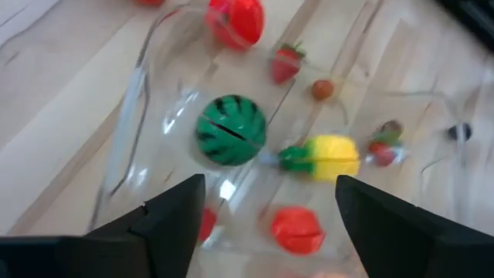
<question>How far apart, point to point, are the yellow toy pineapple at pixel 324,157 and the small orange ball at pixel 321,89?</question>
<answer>Around 9.0 centimetres, point to point.</answer>
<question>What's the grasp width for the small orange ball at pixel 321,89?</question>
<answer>It measures about 2.4 centimetres.</answer>
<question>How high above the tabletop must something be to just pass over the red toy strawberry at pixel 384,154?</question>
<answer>Its top is 1.9 centimetres up.</answer>
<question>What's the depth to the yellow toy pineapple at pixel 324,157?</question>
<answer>About 23.7 centimetres from the camera.</answer>
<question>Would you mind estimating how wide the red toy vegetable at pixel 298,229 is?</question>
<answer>I'd say 4.7 centimetres.</answer>
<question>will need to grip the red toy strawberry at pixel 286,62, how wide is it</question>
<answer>It measures about 2.9 centimetres.</answer>
